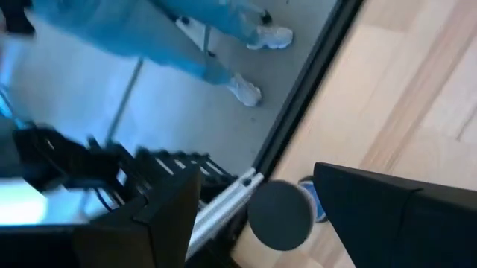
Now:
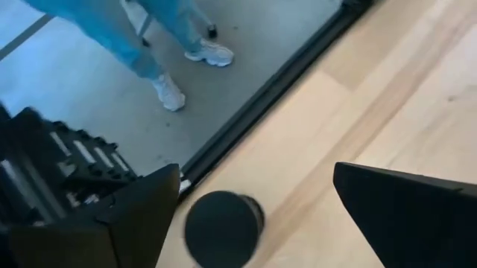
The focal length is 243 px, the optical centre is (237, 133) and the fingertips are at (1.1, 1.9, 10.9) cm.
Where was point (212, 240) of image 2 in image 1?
[271, 225]
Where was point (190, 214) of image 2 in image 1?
[251, 205]
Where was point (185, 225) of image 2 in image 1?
[249, 216]
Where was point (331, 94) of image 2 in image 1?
[380, 45]
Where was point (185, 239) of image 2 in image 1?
[251, 227]
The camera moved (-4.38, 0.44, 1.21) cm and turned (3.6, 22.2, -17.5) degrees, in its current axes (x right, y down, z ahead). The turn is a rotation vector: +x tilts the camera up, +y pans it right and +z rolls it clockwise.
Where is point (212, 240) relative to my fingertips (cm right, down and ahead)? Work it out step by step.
Match in image 1: (271, 225)
Lens distortion: small
With the camera's turn undone = (271, 225) rotated by (-3.6, -22.2, 17.5) degrees = (142, 239)
Parallax in x = 142 - 212 = -70 px
Pixels from centre = 142 - 237 = -95 px
Depth = (focal length × move right - pixels from centre × move ahead) / parallax = (243 × (-4.38) - (-95) × 1.21) / (-70) = (-1064.34 - (-114.95)) / (-70) = -949.39 / (-70) = 13.6 cm
Right of the camera = (x - centre x) × depth / focal length = (212 - 237) × 13.6 / 243 = -1.4 cm
Down from the camera = (y - centre y) × depth / focal length = (240 - 133) × 13.6 / 243 = 6.0 cm
From the fingertips = (right, down, depth) - fingertips = (-1.4, 6.0, 13.6) - (1.1, 1.9, 10.9) = (-2.5, 4.1, 2.7) cm
If I closed now, would that point be between the fingertips? no
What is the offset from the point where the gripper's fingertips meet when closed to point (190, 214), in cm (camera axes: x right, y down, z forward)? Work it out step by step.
Match in image 1: (251, 205)
Lens distortion: small
With the camera's turn undone = (251, 205) rotated by (-3.6, -22.2, 17.5) degrees = (127, 214)
Parallax in x = 127 - 190 = -63 px
Pixels from centre = 127 - 237 = -110 px
Depth = (focal length × move right - pixels from centre × move ahead) / parallax = (243 × (-4.38) - (-110) × 1.21) / (-63) = (-1064.34 - (-133.1)) / (-63) = -931.24 / (-63) = 14.8 cm
Right of the camera = (x - centre x) × depth / focal length = (190 - 237) × 14.8 / 243 = -2.9 cm
Down from the camera = (y - centre y) × depth / focal length = (214 - 133) × 14.8 / 243 = 4.9 cm
From the fingertips = (right, down, depth) - fingertips = (-2.9, 4.9, 14.8) - (1.1, 1.9, 10.9) = (-4.0, 3.0, 3.9) cm
If I closed now, would that point be between the fingertips? no
